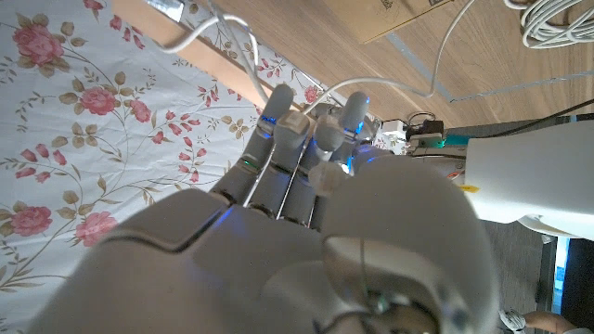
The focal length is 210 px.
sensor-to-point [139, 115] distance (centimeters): 43.5
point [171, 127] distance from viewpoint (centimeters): 46.6
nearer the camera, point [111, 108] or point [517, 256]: point [111, 108]
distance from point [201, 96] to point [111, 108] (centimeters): 17.0
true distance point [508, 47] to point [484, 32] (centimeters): 6.8
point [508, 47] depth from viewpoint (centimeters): 40.9
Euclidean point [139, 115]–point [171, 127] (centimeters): 5.9
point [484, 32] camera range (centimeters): 39.1
